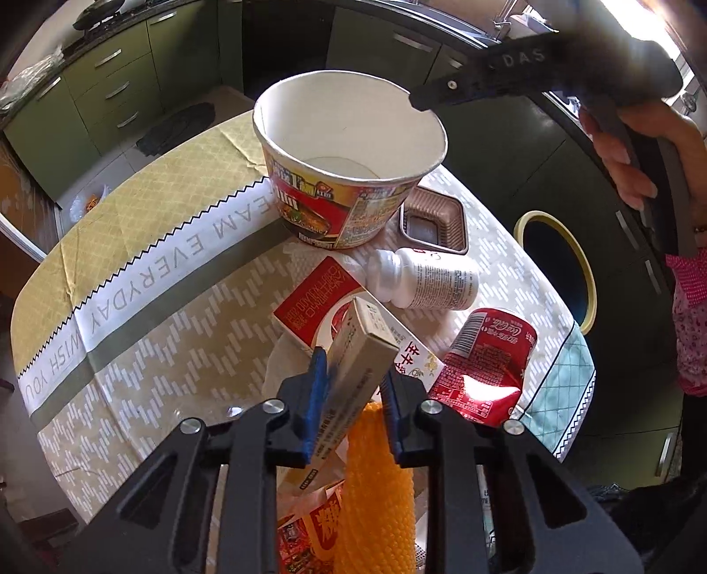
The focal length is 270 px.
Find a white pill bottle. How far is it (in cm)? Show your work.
Location: (406, 277)
Edges: (421, 307), (423, 250)
Size in the image = √((423 − 421)² + (307 − 250)²) = 57 px
Physical size ≈ 4.3 cm
Depth = focal length × physical size / size in the image = 270 × 4.3 / 57 = 20.4 cm
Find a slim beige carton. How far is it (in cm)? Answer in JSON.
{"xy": [364, 349], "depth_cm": 9.1}
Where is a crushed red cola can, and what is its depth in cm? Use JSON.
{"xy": [480, 381], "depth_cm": 16.6}
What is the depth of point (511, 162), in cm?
61.2
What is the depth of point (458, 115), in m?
0.621
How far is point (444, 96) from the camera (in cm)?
13.5
